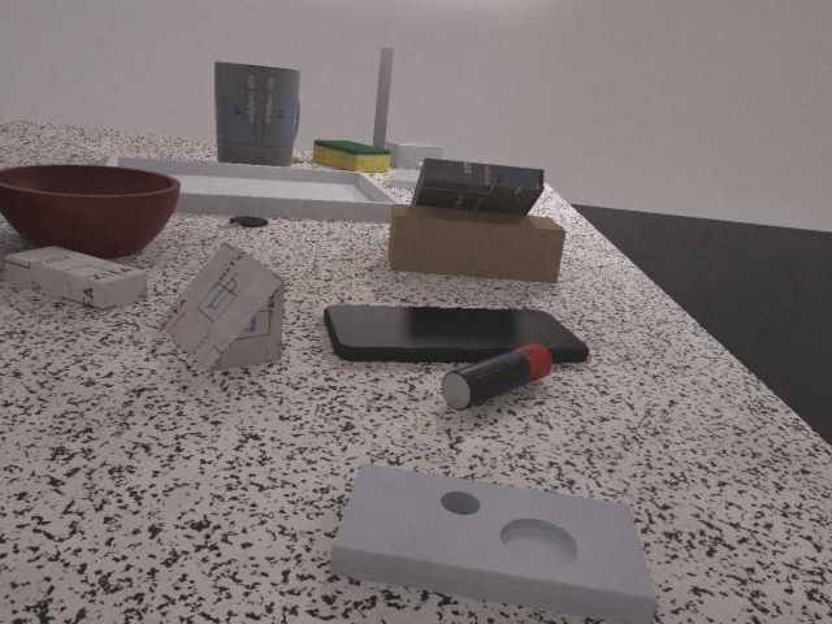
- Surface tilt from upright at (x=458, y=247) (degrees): 0
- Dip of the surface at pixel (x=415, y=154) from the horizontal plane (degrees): 90
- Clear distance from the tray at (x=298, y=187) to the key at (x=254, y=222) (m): 0.015
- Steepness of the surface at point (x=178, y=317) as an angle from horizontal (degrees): 48
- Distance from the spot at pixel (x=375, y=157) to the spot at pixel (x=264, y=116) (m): 0.198
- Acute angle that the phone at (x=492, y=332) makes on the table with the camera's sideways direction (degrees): 13
